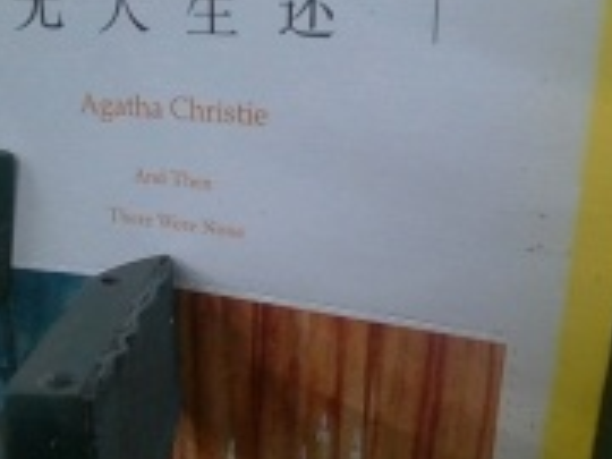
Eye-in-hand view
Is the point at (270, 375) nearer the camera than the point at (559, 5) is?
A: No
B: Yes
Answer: A
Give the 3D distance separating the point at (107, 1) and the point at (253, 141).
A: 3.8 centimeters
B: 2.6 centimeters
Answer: B
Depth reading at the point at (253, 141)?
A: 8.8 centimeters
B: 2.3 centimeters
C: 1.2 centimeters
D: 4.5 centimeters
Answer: A
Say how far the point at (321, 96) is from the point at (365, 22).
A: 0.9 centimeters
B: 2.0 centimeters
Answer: A
